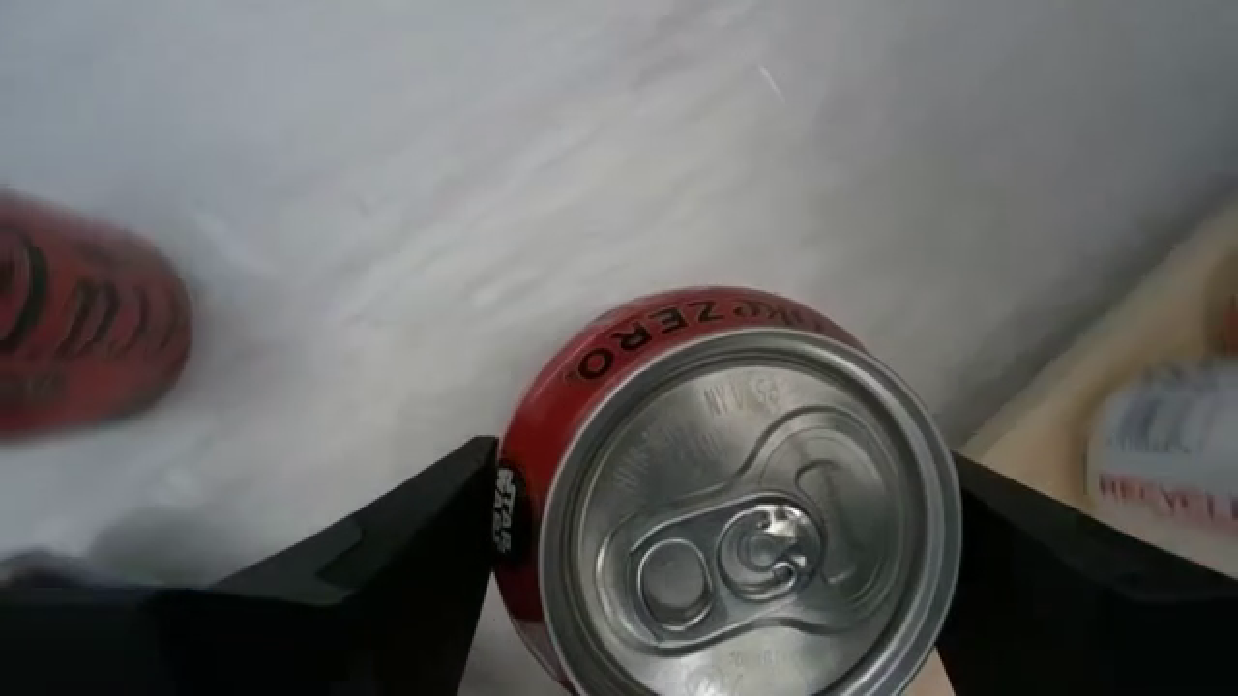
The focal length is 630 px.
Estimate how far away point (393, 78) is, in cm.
20.6
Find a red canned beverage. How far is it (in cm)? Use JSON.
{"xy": [91, 290], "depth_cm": 13.9}
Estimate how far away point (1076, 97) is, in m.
0.25
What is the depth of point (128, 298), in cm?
15.1
